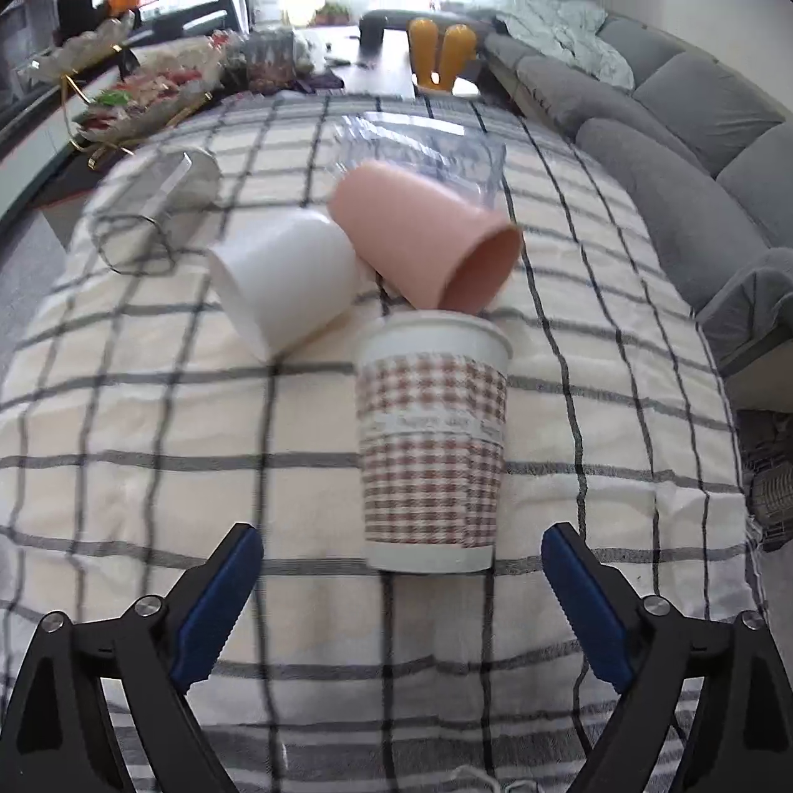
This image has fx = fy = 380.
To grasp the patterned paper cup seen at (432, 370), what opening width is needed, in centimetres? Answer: ~5.5 centimetres
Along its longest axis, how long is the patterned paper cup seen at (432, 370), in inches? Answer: ~3.7 inches
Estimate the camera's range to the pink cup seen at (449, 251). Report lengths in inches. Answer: ~6.6 inches
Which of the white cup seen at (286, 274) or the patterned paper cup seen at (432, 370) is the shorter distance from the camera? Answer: the patterned paper cup
